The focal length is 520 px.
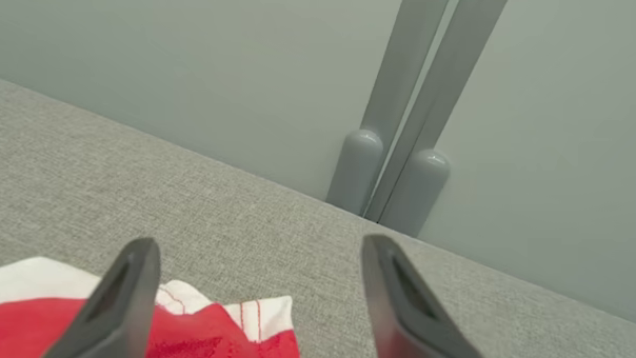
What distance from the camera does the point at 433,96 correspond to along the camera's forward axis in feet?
1.620

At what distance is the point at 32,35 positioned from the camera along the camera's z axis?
22.55 inches

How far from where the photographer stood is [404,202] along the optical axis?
0.560 meters

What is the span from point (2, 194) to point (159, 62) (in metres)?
0.375

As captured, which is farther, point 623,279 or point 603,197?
point 623,279

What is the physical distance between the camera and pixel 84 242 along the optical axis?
190 mm

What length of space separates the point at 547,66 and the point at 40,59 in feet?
1.752

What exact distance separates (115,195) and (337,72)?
1.048 ft

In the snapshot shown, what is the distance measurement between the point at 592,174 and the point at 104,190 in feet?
1.405

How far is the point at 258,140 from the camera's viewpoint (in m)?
0.572

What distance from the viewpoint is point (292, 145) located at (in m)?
0.565

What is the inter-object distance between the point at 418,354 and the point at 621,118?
44.5 cm

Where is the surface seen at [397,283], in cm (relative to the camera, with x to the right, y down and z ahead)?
(1.4, 1.9, 9.4)

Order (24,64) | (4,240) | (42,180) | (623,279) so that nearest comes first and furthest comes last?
(4,240) < (42,180) < (623,279) < (24,64)

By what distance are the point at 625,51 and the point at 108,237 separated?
0.405 m

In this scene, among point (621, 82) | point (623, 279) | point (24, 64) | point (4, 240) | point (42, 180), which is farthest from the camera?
point (24, 64)

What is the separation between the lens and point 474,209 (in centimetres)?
54.9

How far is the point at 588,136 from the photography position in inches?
18.64

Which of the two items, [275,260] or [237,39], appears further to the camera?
[237,39]

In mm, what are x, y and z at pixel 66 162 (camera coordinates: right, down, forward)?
(-116, -8, 228)

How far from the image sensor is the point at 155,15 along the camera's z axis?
1.695 ft

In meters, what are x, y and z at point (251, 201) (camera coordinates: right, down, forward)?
(-0.031, 0.011, 0.241)

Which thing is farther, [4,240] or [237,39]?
[237,39]
